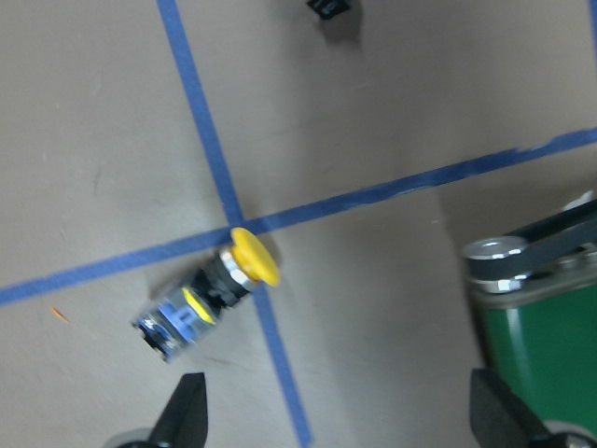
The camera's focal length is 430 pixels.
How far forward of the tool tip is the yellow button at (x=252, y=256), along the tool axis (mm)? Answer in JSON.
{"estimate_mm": 70}
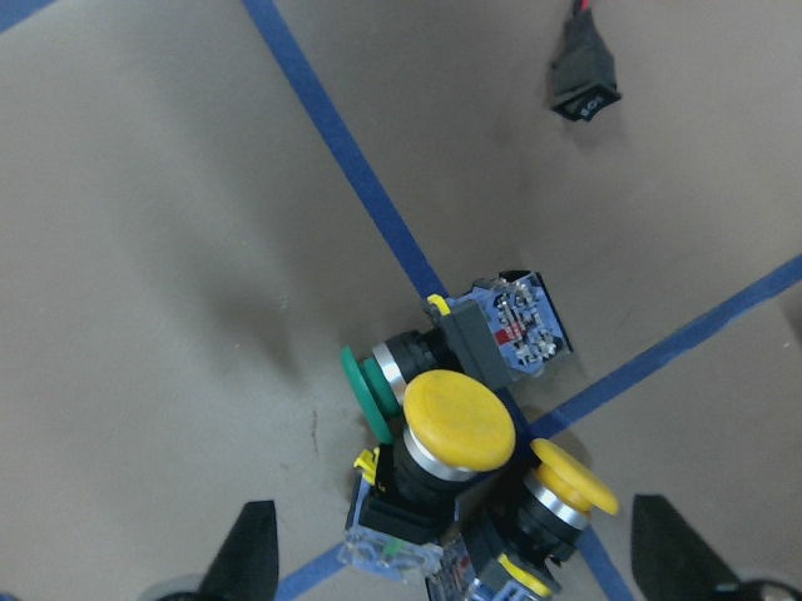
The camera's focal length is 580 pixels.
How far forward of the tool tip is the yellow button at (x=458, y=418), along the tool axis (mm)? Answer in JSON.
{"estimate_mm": 24}
